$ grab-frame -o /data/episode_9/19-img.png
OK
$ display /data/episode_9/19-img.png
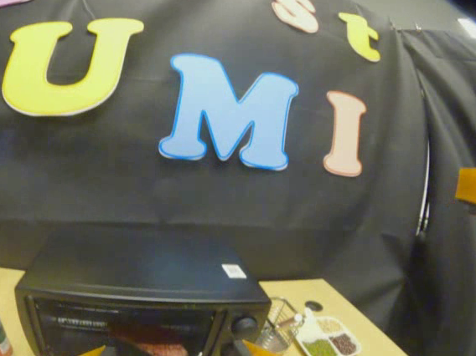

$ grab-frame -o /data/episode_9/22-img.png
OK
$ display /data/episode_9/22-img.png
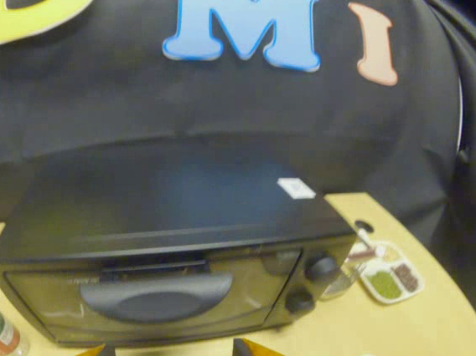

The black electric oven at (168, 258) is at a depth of 0.171 m.
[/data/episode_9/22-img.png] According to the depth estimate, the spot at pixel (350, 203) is 0.667 m from the camera.
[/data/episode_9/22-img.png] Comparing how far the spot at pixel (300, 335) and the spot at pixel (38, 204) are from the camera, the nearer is the spot at pixel (38, 204).
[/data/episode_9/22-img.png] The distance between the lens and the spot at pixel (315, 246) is 0.209 m.
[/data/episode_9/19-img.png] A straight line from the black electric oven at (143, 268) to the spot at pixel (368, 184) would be 0.798 m long.
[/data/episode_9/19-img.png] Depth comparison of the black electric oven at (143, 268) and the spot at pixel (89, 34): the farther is the spot at pixel (89, 34).
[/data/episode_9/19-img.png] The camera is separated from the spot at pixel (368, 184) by 0.867 m.
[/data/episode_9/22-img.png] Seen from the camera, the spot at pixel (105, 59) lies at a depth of 0.436 m.
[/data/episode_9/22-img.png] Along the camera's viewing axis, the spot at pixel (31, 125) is 0.423 m out.
